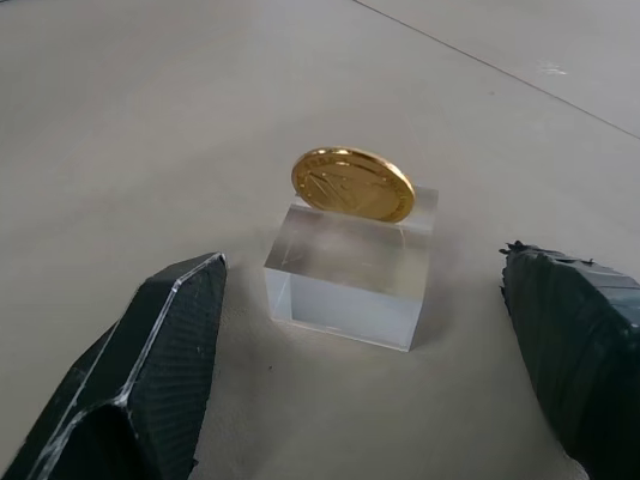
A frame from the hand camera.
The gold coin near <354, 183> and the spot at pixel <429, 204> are 19 mm apart.
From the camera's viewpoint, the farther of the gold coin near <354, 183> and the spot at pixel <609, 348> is the gold coin near <354, 183>.
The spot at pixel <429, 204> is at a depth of 108 mm.
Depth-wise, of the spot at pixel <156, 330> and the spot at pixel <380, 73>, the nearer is the spot at pixel <156, 330>.
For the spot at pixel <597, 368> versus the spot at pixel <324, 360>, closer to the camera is the spot at pixel <597, 368>.
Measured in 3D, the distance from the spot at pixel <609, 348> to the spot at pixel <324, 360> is 53 mm.
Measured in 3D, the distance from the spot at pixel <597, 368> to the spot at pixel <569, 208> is 71 mm.
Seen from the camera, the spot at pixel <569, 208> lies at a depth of 127 mm.
